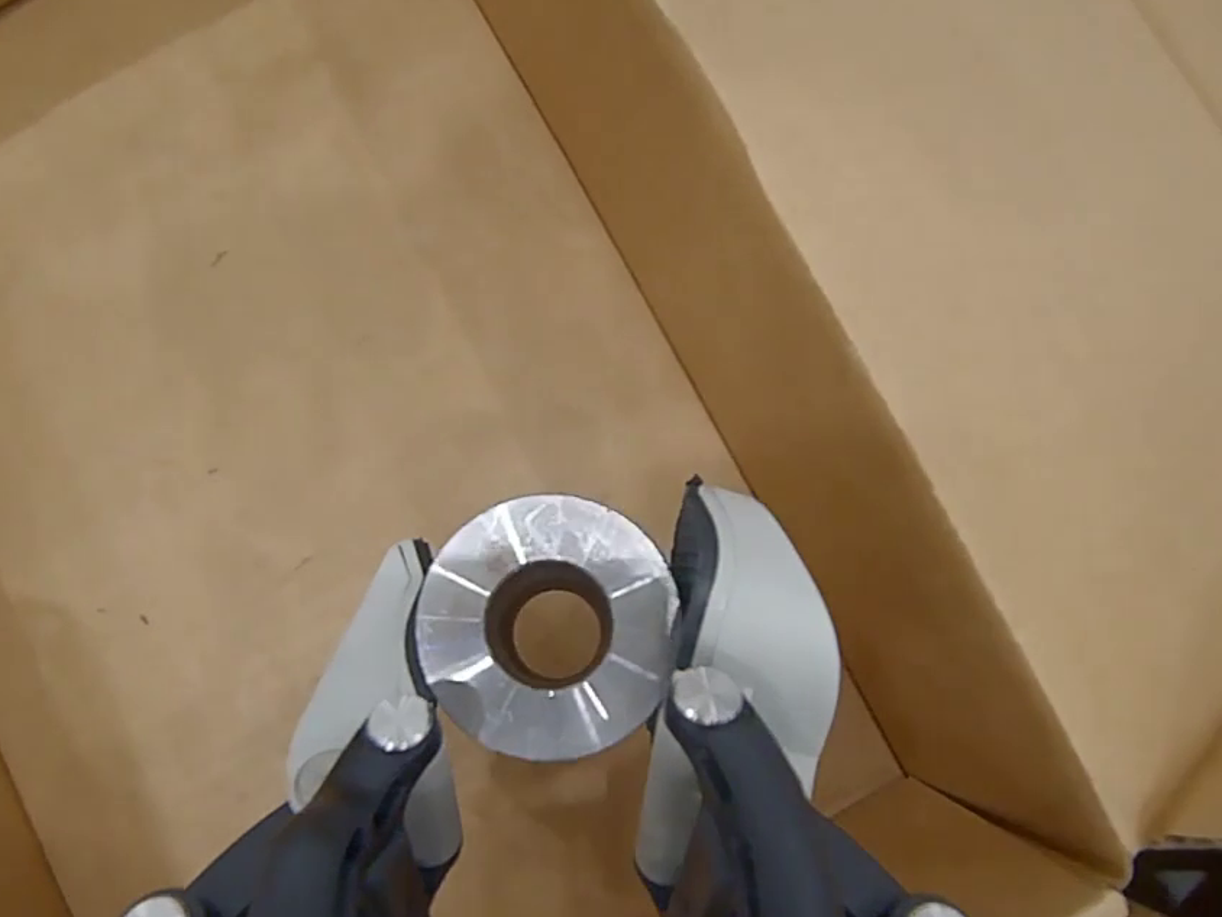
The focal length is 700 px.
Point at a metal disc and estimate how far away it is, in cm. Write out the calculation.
Pixel: (526, 548)
Edges: (532, 759), (556, 494)
Size in the image = sqrt((556 - 532)^2 + (759 - 494)^2) = 266 px
Real size ≈ 4.2 cm
Depth = focal length * real size / size in the image = 700 * 4.2 / 266 = 11.1 cm
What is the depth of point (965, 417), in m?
0.11
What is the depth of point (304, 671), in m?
0.17
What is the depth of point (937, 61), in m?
0.14
